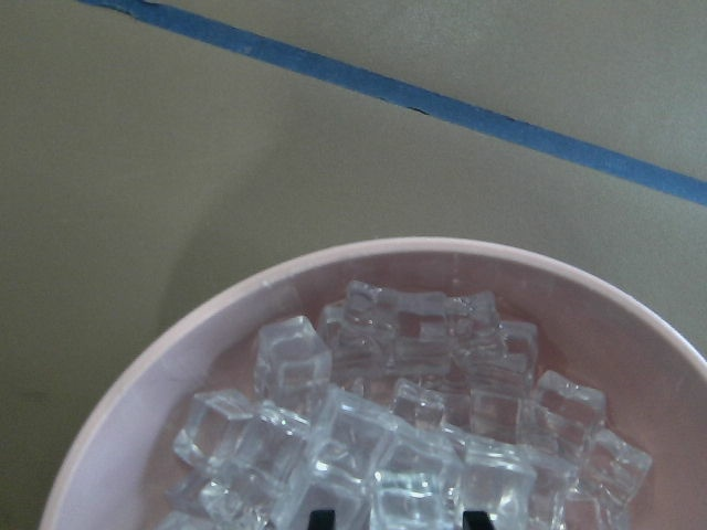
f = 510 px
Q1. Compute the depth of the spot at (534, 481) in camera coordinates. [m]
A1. 0.177 metres

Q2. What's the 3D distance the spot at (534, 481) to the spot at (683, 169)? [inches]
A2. 6.1 inches

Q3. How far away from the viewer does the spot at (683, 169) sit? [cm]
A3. 22.9 centimetres

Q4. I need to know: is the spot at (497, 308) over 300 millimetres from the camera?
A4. nope

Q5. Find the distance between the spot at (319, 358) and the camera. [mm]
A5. 183 millimetres

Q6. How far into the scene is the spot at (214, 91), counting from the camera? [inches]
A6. 8.6 inches

